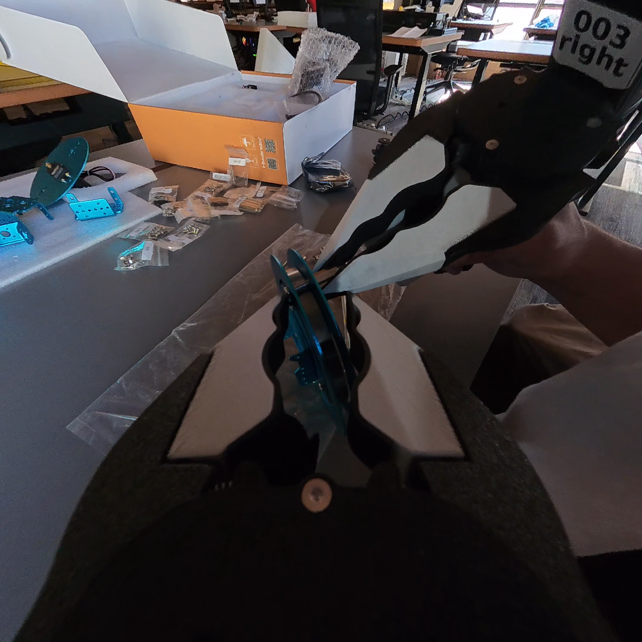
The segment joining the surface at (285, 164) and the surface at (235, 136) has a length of 8.6 cm.
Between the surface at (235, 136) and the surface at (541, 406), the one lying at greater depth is the surface at (235, 136).
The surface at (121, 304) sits 27.8 cm from the camera.
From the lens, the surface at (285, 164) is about 41.5 cm away.
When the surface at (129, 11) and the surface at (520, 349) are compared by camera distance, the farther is the surface at (129, 11).
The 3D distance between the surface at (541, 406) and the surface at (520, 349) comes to 21.2 cm.
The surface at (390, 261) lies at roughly 13.6 cm from the camera.
